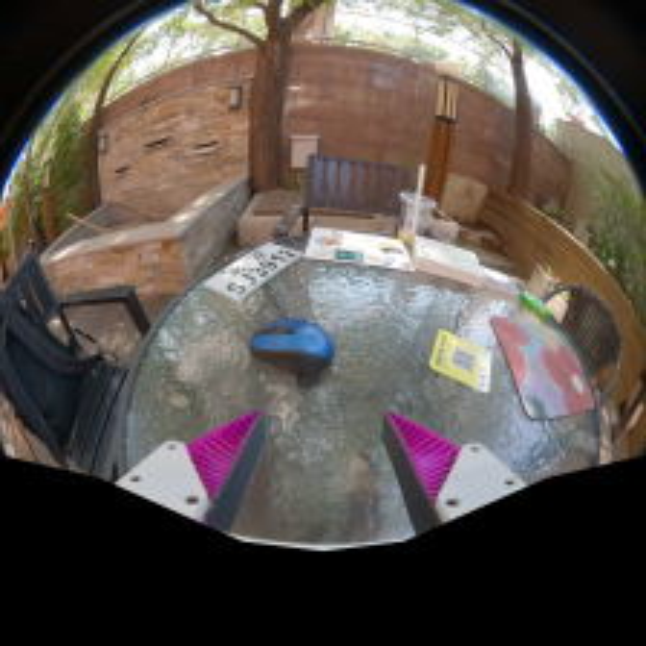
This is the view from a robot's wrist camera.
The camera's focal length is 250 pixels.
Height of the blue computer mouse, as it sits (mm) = 35
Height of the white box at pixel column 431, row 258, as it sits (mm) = 34
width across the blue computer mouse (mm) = 58
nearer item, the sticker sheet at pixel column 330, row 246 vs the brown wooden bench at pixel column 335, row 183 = sticker sheet
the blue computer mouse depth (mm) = 249
